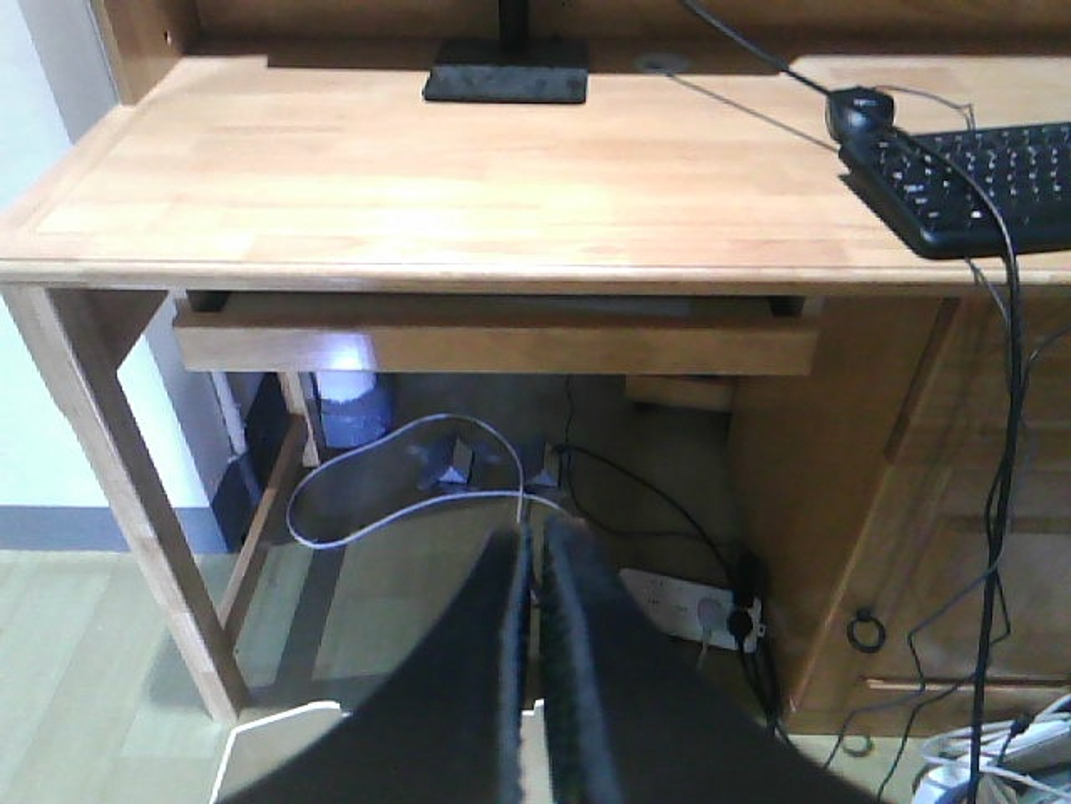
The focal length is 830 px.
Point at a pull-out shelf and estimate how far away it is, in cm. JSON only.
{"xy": [494, 332], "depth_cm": 67.6}
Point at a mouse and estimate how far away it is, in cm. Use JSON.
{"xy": [859, 114], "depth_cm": 77.6}
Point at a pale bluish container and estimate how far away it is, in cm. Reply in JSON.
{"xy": [348, 392], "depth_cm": 148.9}
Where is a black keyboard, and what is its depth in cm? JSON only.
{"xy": [988, 175], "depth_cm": 67.5}
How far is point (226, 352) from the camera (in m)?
0.69
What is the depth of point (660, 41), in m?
1.00
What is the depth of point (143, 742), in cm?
108.8
